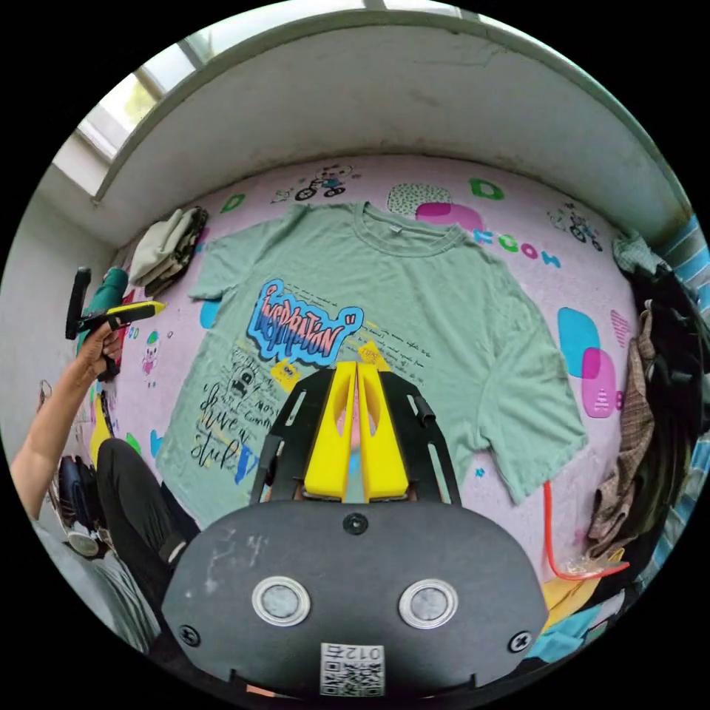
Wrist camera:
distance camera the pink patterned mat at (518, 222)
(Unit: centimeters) 33.3
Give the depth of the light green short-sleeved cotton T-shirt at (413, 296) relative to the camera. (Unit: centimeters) 33.5
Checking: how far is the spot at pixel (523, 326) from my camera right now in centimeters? 29.0
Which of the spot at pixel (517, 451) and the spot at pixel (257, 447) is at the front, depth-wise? spot at pixel (517, 451)
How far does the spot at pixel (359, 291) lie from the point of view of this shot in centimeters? 35.4
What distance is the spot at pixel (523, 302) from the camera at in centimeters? 29.8
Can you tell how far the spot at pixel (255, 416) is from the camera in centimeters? 33.8
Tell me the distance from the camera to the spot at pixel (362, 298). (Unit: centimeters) 35.0
